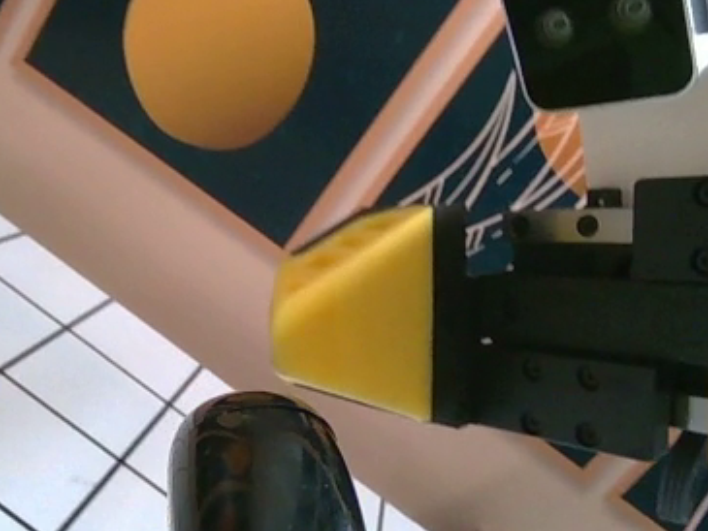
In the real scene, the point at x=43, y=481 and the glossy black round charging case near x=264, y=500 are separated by four hundred one millimetres, point to point.
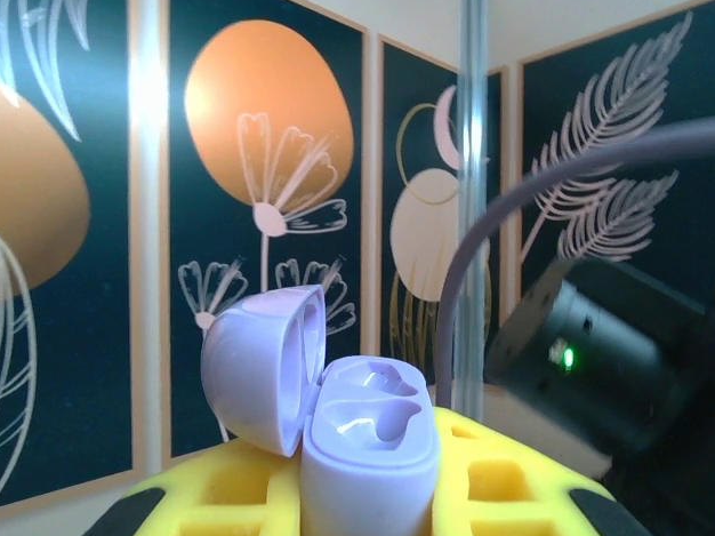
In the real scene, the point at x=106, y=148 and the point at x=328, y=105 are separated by three hundred twenty-five millimetres, point to point.
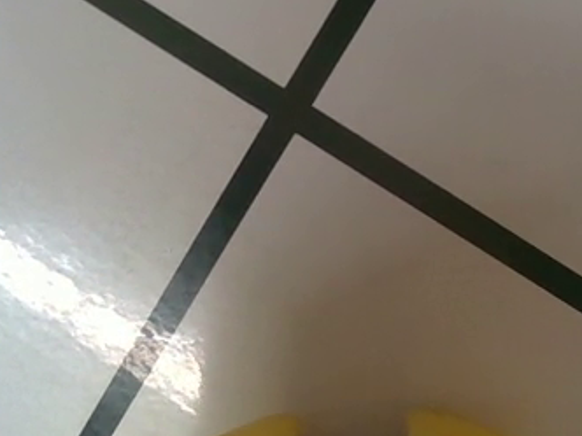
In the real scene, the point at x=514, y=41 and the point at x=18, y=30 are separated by sixty-one millimetres, point to point.
